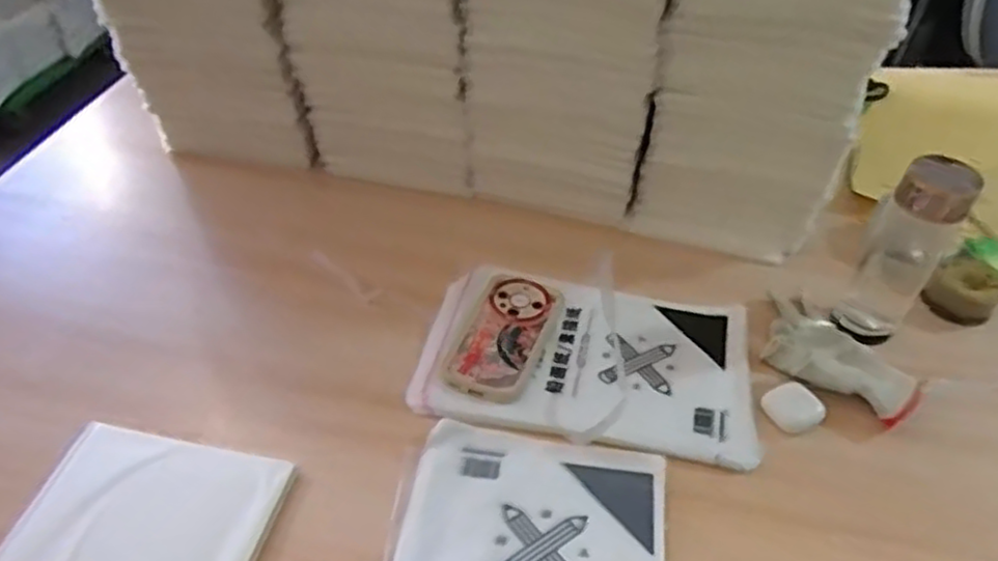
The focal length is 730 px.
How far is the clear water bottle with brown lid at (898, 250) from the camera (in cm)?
73.3
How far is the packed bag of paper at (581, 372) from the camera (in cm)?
74.6
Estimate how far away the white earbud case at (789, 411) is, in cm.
71.1
